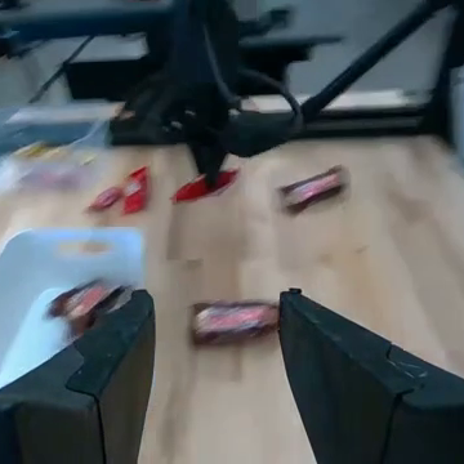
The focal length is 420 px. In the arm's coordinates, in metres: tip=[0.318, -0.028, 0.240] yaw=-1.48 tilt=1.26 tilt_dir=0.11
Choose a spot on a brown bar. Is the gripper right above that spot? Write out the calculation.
Brown bar: at (235, 320)
Spot straight below the gripper: below the image
Gap right in the image ≈ 0.026 m
Gap up in the image ≈ 0.179 m
Image right, in the arm's axes = (cos(yaw), sin(yaw)) = (cos(-1.48), sin(-1.48)) = (0.091, -0.996)
Image up, in the arm's axes = (-sin(yaw), cos(yaw)) = (0.996, 0.091)
Move = gap right × image right + gap up × image up = 0.026 × (0.091, -0.996) + 0.179 × (0.996, 0.091) = (0.181, -0.010) m
New position = tip + move = (0.318, -0.028) + (0.181, -0.010) = (0.499, -0.038) m
Distance to move = √(0.181² + (-0.010)²) = 0.181 m
Lined up (within 0.02 m)? 0.181 ≥ 0.02, so no
